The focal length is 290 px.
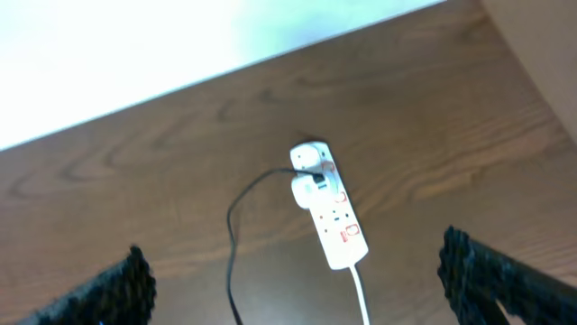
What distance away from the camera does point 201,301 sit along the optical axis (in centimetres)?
47.6

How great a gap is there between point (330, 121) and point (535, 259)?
0.381 meters

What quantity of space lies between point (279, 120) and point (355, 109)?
141 millimetres

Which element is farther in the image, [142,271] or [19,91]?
[19,91]

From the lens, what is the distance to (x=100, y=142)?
0.586 meters

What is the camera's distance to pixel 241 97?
1.888ft

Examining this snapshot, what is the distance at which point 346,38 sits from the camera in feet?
1.917

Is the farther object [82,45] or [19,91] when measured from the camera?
[19,91]

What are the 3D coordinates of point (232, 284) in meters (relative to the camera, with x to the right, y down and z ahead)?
(-0.088, 0.202, 0.478)

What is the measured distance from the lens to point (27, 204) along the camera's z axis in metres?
0.566

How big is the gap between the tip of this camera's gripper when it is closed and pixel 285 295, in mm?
409

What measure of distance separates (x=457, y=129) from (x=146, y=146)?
0.574 m

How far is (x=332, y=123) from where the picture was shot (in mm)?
536

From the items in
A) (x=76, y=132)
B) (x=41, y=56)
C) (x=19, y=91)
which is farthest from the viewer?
(x=76, y=132)

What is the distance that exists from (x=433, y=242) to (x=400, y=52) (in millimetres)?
351

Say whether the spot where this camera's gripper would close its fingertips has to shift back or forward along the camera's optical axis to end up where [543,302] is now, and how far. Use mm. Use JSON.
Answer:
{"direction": "back", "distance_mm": 37}

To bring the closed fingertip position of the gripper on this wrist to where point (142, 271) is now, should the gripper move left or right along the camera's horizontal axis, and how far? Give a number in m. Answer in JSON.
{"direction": "left", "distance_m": 0.046}

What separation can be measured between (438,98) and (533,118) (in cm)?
15.4

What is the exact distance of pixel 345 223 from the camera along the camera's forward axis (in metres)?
0.460

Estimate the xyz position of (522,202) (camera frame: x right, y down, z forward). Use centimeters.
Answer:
(37.4, 6.6, 45.8)

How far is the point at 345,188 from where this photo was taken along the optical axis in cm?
50.0

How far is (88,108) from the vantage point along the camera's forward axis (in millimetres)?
572

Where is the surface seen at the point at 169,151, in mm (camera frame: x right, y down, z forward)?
(-222, -19, 561)

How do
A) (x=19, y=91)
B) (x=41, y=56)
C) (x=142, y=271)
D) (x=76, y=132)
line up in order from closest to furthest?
(x=142, y=271) → (x=41, y=56) → (x=19, y=91) → (x=76, y=132)

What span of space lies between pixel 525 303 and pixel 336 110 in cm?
49.9

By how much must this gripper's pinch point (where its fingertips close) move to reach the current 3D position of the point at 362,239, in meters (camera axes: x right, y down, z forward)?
(0.119, 0.086, 0.357)
